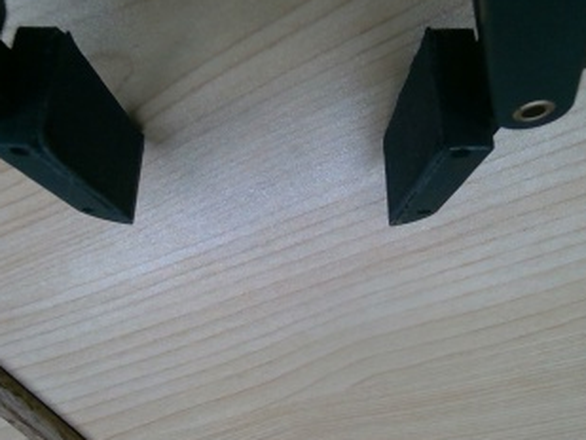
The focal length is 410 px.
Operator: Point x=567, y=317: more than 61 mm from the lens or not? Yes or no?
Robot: yes
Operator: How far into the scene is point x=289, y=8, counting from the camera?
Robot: about 93 mm
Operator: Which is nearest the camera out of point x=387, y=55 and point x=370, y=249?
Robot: point x=387, y=55
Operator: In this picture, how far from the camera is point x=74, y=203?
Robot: about 83 mm
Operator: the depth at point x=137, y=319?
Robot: about 142 mm
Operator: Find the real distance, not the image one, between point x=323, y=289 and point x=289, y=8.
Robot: about 82 mm
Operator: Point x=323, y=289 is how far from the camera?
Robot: about 133 mm
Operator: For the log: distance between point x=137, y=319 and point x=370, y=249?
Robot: about 83 mm
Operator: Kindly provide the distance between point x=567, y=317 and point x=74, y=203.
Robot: about 150 mm
